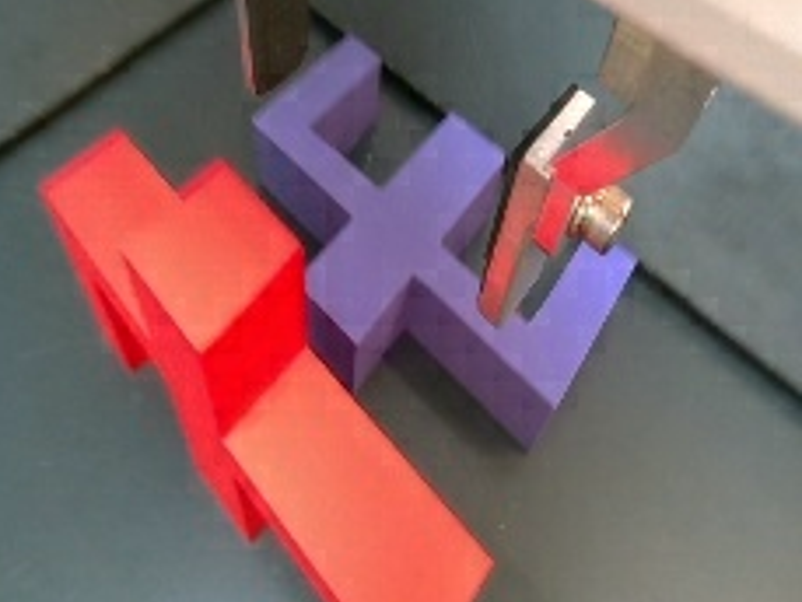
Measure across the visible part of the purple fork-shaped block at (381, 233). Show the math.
Real span ≈ 15.1 cm
Edges: (256, 134), (568, 383)
Span in the image = √((568 - 256)² + (383 - 134)²) = 399 px
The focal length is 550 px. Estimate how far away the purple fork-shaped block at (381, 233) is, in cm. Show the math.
Distance = focal length · real span / span in the image = 550 · 15.1 / 399 = 20.8 cm
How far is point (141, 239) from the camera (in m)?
0.126
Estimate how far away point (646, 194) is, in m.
0.247
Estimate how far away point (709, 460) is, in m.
0.215
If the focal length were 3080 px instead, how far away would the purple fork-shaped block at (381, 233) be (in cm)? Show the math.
Distance = focal length · real span / span in the image = 3080 · 15.1 / 399 = 116.6 cm
